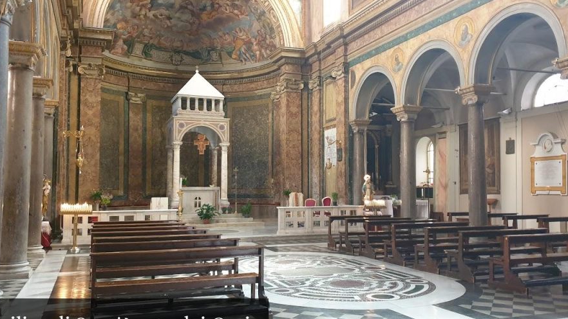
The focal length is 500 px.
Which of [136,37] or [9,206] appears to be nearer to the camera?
[9,206]

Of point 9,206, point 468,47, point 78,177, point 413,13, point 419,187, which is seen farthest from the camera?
point 419,187

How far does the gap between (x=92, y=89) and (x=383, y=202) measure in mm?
11549

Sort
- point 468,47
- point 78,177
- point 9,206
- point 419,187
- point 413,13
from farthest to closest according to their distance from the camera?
1. point 419,187
2. point 78,177
3. point 413,13
4. point 468,47
5. point 9,206

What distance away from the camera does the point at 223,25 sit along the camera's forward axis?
2433 cm

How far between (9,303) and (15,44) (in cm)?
470

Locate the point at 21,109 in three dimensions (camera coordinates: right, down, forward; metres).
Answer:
(-4.57, -0.87, 8.85)

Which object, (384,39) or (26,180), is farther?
(384,39)

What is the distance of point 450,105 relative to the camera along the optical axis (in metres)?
20.0

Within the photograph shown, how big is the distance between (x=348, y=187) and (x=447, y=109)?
490cm

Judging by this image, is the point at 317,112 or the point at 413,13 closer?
the point at 413,13

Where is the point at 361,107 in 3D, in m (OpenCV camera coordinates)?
(2.88, -1.94, 18.70)

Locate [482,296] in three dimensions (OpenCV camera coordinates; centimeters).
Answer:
(275, 190, 697)

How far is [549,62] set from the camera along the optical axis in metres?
15.9

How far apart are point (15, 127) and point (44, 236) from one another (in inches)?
177

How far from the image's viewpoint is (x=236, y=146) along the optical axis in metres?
24.9

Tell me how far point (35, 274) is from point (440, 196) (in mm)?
15939

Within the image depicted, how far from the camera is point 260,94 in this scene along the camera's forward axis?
2444 centimetres

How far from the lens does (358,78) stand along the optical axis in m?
18.4

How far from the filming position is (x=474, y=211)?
40.0ft

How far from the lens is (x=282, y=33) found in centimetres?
2184

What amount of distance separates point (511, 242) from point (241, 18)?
1891cm

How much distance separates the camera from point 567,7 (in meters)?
9.93
